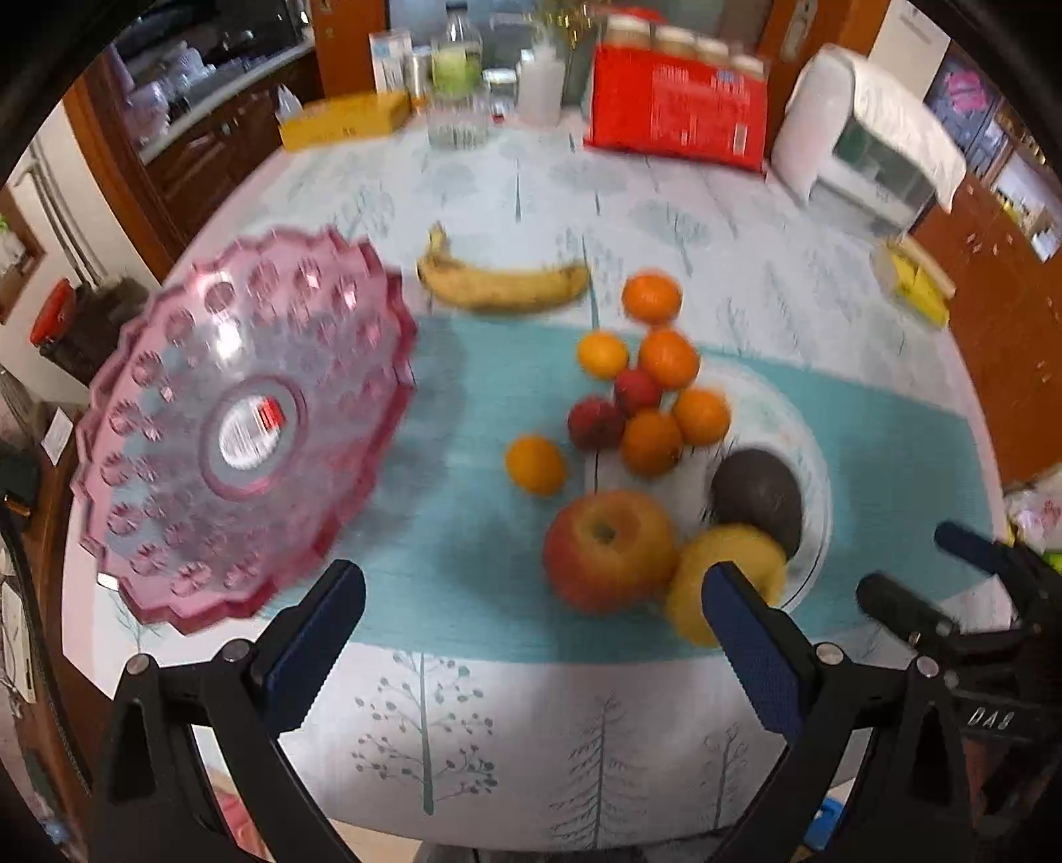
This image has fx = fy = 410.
**Tell me the distance between the camera and the banana seen at (502,283). (in inches) No need to be exact.**
11 inches.

**Is the pink scalloped fruit dish seen at (239,425) or the red apple seen at (608,551) the nearer one?**
The red apple.

**how wide would u say the red apple seen at (608,551) is
(in inches) No need to be exact.**
3 inches.

